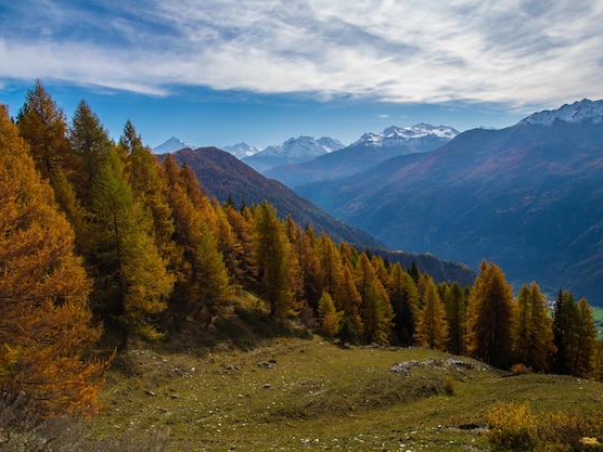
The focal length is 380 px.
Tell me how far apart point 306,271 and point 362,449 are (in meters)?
45.8

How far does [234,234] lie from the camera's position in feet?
177

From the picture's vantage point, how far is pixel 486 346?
50.9 meters

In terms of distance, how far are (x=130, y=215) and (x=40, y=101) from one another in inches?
600

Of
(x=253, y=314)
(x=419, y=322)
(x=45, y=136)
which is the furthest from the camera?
(x=419, y=322)

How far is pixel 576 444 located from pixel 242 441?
12782mm

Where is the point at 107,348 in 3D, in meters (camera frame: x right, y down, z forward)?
(-12.91, 8.20, 25.80)

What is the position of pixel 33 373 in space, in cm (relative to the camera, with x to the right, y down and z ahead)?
(-878, 484, 1271)

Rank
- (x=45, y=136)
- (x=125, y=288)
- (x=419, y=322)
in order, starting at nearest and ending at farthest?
(x=125, y=288), (x=45, y=136), (x=419, y=322)

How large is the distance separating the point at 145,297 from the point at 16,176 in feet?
40.2

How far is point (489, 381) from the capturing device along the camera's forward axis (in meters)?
32.9

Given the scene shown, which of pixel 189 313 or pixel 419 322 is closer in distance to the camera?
pixel 189 313

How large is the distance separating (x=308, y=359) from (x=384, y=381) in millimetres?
9415

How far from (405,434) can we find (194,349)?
20856mm

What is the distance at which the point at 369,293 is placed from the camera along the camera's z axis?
58142 mm

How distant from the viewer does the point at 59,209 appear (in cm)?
2623

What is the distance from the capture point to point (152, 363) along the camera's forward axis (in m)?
26.5

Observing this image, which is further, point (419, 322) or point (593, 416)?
point (419, 322)

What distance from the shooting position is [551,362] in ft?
176

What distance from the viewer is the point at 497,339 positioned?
49.9 metres

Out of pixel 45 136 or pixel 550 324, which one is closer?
pixel 45 136

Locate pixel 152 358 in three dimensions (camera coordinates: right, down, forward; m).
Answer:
(-10.56, 9.40, 27.33)

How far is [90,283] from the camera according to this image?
72.0 feet
